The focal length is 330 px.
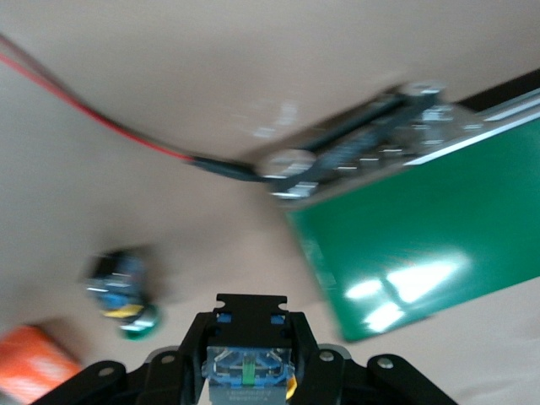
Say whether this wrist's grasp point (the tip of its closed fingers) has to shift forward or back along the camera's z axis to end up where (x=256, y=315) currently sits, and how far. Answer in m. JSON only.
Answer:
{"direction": "back", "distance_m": 0.024}

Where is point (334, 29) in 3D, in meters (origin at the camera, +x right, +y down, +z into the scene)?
(0.040, -0.114, 0.209)

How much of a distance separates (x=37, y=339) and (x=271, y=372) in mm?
278

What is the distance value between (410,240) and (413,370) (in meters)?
0.132

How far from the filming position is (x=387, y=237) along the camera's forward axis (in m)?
0.220

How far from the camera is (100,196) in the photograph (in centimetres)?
24.9

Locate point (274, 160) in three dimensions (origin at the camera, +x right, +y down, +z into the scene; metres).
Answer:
(0.001, -0.028, 0.199)

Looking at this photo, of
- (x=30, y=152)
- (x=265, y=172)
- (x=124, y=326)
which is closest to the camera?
(x=265, y=172)

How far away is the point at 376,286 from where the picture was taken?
0.804 feet

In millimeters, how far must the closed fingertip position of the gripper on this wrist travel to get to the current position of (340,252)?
87

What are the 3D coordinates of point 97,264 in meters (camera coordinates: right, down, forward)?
(-0.145, 0.048, 0.269)

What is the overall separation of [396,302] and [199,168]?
185mm

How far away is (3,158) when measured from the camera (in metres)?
0.224

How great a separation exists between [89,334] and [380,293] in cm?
28.7

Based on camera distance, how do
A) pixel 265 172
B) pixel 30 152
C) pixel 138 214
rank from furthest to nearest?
pixel 138 214, pixel 30 152, pixel 265 172

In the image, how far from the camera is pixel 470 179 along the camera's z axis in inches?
7.97

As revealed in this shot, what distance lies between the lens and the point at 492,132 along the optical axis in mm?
185

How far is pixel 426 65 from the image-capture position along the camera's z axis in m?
0.229

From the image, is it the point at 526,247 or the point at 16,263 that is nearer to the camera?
the point at 526,247

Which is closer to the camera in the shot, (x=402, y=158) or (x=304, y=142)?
(x=402, y=158)

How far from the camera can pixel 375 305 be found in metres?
0.256

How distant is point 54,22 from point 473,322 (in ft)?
1.664

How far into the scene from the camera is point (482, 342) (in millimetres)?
436

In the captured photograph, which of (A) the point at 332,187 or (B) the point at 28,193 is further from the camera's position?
(B) the point at 28,193

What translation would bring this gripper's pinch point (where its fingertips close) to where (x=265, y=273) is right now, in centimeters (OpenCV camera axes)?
(0.3, 0.3, 15.1)

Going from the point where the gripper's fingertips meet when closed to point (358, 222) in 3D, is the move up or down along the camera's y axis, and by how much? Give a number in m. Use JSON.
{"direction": "up", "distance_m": 0.052}

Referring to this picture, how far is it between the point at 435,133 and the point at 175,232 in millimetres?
208
